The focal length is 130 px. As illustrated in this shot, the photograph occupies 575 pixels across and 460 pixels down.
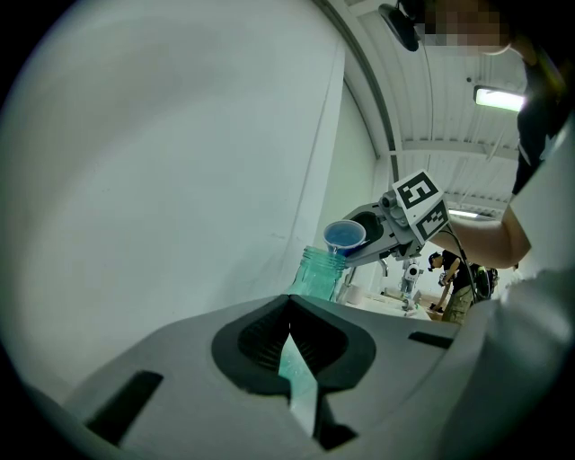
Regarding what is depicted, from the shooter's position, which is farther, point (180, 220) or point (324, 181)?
point (324, 181)

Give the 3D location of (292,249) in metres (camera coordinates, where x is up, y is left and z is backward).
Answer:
(-0.047, -0.010, -0.312)

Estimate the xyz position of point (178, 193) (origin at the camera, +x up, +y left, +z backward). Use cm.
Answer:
(4.6, 14.0, -14.3)

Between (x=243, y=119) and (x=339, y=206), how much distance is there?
774 millimetres

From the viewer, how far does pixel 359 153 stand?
111.5 cm

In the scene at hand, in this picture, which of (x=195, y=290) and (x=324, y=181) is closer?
(x=195, y=290)

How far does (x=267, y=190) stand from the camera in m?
0.243

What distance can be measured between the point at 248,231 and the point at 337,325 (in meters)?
0.197

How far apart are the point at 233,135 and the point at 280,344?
0.268 metres

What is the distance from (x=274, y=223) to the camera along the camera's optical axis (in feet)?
0.872

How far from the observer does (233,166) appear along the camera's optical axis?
0.191 m

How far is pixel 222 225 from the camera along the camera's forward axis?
0.634 feet

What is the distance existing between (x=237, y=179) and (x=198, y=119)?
107 millimetres

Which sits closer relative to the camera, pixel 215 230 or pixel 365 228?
pixel 215 230

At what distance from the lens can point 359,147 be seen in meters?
1.111

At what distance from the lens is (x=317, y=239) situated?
0.676 meters

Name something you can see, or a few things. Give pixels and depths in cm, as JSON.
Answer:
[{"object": "jar", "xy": [319, 274], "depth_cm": 17.4}, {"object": "cup", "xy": [343, 238], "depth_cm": 23.6}]

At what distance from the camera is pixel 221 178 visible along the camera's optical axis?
18.1 centimetres
